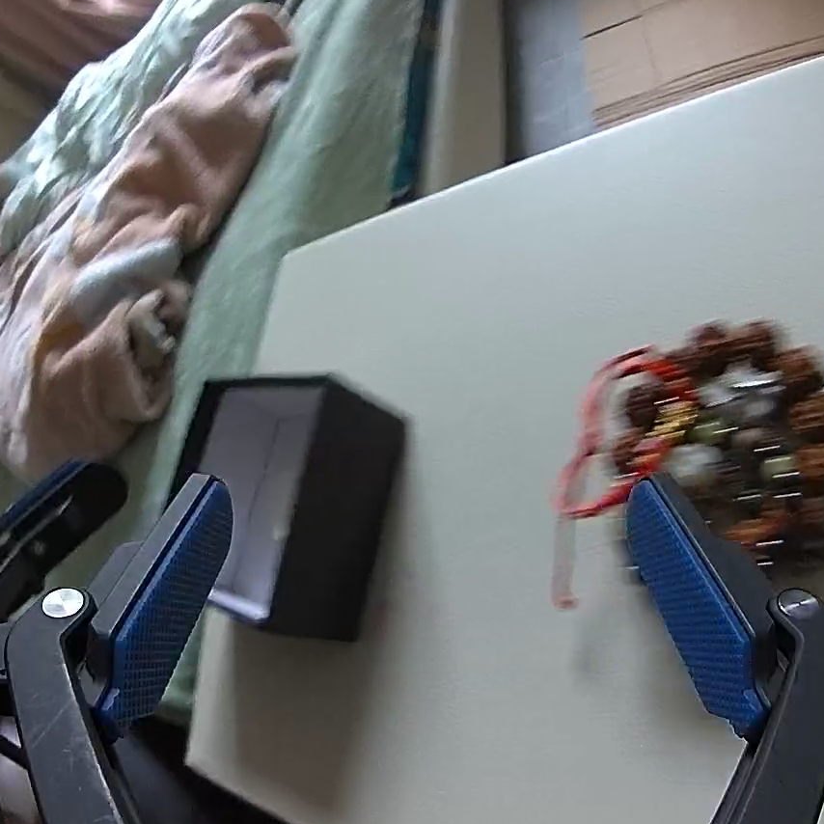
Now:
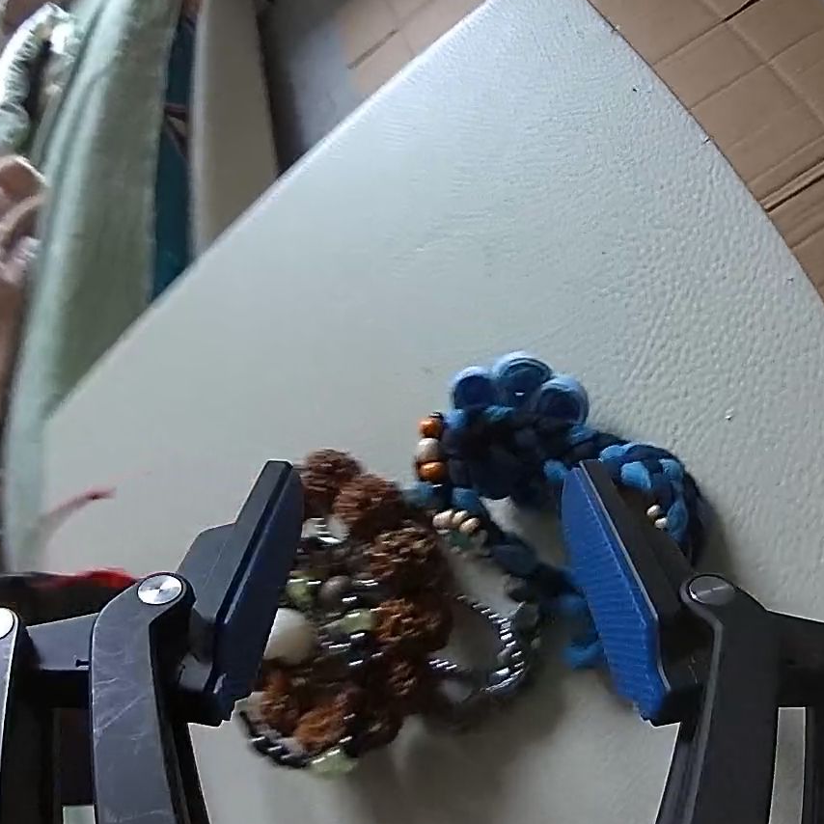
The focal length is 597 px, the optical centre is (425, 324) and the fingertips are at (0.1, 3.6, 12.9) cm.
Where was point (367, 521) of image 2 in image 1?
[801, 383]
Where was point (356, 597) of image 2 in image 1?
[772, 447]
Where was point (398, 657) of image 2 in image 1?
[814, 494]
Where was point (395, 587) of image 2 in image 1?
[815, 436]
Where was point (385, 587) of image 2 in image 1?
[806, 436]
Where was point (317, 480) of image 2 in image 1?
[755, 343]
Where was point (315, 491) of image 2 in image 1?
[753, 353]
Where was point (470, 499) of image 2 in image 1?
out of view
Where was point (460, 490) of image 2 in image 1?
out of view
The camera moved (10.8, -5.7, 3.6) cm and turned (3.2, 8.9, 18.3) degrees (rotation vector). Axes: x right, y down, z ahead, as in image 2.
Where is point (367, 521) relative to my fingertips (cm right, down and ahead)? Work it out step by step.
In image 1: (801, 383)
Lens distortion: too large to triangulate
Depth ~ 14.4 cm
Right of the camera ~ -1.5 cm
Down from the camera ~ 5.0 cm
From the fingertips = (right, down, depth) - fingertips = (-1.5, 5.0, 14.4) - (0.1, 3.6, 12.9) = (-1.6, 1.4, 1.5) cm
Between the fingers? maybe
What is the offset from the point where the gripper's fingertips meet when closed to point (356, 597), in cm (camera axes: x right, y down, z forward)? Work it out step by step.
In image 1: (772, 447)
Lens distortion: too large to triangulate
Depth ~ 13.9 cm
Right of the camera ~ -1.7 cm
Down from the camera ~ 6.9 cm
From the fingertips = (right, down, depth) - fingertips = (-1.7, 6.9, 13.9) - (0.1, 3.6, 12.9) = (-1.8, 3.3, 1.0) cm
Between the fingers? no
